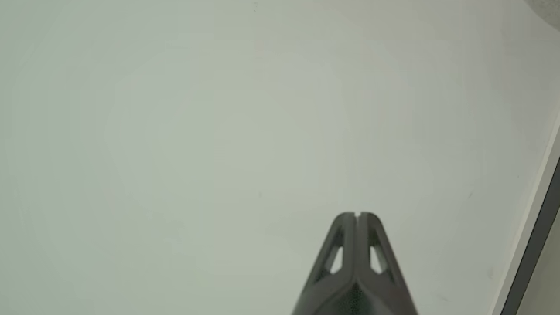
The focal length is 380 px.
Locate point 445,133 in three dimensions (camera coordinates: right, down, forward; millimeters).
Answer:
(297, -46, 656)

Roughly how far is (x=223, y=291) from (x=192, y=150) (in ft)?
1.085

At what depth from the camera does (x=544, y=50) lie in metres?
0.580

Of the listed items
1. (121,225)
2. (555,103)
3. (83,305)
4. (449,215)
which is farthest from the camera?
(83,305)

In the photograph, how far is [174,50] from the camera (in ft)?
2.165

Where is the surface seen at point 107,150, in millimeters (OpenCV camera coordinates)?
(-295, -10, 740)

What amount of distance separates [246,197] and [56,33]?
0.386 metres

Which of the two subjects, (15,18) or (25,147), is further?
(25,147)

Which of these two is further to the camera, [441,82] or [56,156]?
[56,156]

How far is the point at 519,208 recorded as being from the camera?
0.694m

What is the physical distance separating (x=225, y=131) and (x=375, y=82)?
273mm

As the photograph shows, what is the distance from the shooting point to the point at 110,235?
814 millimetres

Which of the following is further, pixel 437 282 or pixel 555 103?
pixel 437 282

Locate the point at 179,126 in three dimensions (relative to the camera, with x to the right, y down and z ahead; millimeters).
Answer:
(-168, -52, 710)

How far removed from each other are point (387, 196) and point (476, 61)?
29.2 cm

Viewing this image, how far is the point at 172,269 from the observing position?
836 millimetres

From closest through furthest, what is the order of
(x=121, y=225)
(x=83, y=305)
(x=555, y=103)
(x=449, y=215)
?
(x=555, y=103) < (x=449, y=215) < (x=121, y=225) < (x=83, y=305)

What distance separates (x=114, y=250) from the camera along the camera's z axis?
82.9 centimetres

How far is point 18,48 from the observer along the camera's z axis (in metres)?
0.682

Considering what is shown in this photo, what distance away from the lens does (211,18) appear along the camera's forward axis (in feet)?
2.080

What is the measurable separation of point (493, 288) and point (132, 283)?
2.642 ft

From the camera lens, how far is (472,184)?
2.253 feet

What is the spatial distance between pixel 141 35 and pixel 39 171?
32.5 centimetres
